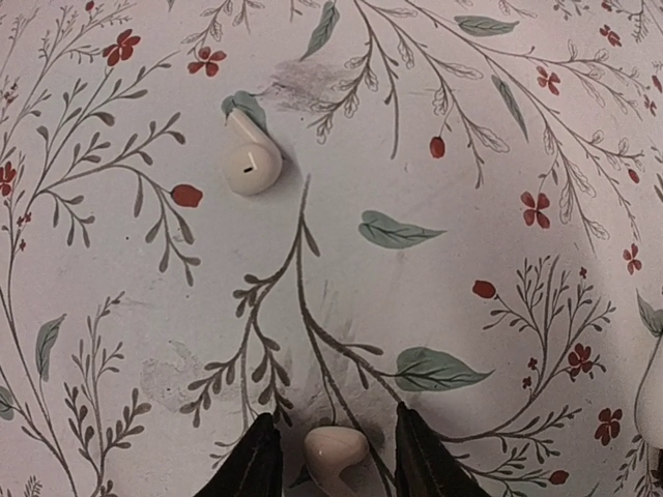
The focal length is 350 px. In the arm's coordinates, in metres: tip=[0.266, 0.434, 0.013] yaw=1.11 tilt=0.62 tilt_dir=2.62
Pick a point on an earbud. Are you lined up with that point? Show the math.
Earbud: at (333, 447)
Going straight down, the gripper lands at: (337, 427)
Error right in the picture ≈ -0.001 m
Error up in the picture ≈ -0.004 m
Picture right, in the arm's axes = (cos(yaw), sin(yaw)) = (cos(1.11), sin(1.11)) = (0.445, 0.896)
Picture up, in the arm's axes = (-sin(yaw), cos(yaw)) = (-0.896, 0.445)
Move = error right · picture right + error up · picture up = -0.001 · (0.445, 0.896) + (-0.004) · (-0.896, 0.445) = (0.003, -0.003) m
New position = tip + move = (0.266, 0.434) + (0.003, -0.003) = (0.269, 0.431) m
Distance to move = √(0.003² + (-0.003)²) = 0.004 m
Lined up (within 0.02 m)? 0.004 < 0.02, so yes
